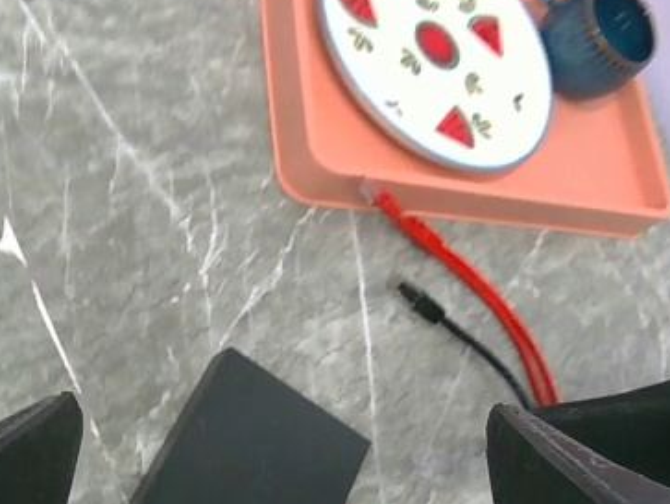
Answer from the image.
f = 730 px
camera depth of the surface at (558,466) - 10.5 cm
camera depth of the surface at (200,316) - 40.7 cm
camera depth of the surface at (23,0) - 42.3 cm
camera depth of the surface at (388,364) - 45.9 cm
camera depth of the surface at (165,65) - 45.5 cm
